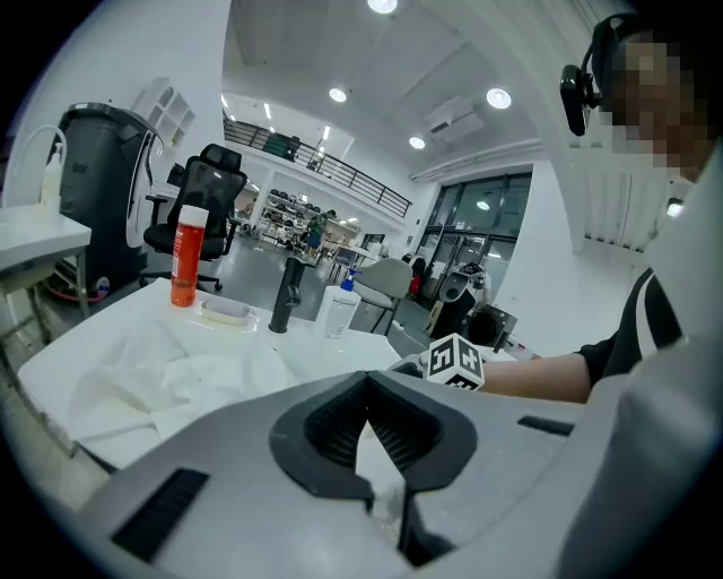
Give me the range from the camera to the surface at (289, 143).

~4.49 m

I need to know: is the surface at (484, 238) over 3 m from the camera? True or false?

True

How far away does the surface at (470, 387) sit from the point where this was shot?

~0.20 m

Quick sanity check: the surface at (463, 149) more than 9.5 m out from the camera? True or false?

False

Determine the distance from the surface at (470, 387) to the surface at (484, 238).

~4.96 m

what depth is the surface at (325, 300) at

~0.39 m

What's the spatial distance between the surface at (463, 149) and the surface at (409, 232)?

~3.39 m

